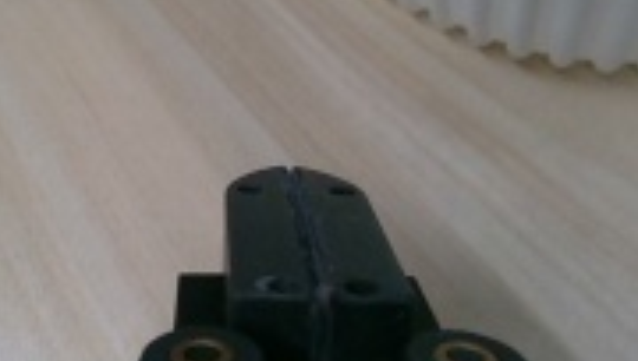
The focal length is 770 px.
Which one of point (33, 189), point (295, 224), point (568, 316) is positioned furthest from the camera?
point (33, 189)

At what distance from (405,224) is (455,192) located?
0.42 inches

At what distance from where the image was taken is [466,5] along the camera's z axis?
138 mm

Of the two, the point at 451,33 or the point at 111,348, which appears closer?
the point at 111,348

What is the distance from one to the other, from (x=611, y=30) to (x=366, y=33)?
0.05 metres

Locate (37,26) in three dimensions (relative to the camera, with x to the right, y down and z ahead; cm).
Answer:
(-6.5, -3.6, 17.0)

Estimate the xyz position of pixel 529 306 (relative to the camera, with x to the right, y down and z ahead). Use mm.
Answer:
(34, 21, 132)

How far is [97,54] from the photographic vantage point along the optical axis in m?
0.16

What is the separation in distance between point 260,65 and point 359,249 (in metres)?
0.08

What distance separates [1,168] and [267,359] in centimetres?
10.1

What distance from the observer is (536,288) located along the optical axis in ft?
0.44

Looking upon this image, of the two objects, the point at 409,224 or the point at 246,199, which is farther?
the point at 409,224

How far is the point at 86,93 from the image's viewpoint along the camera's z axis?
6.31 inches

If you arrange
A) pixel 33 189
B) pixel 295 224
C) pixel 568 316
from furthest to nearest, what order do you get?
1. pixel 33 189
2. pixel 568 316
3. pixel 295 224

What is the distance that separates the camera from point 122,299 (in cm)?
14.0

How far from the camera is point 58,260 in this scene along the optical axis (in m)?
0.14

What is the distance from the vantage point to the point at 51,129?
157 millimetres

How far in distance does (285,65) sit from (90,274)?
5.7cm

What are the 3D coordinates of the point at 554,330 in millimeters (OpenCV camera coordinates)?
(37, 24, 130)

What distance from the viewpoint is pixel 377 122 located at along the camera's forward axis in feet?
0.49

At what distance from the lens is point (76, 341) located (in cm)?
13.7

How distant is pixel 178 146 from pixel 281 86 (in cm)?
2.4

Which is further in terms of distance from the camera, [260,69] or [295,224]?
[260,69]
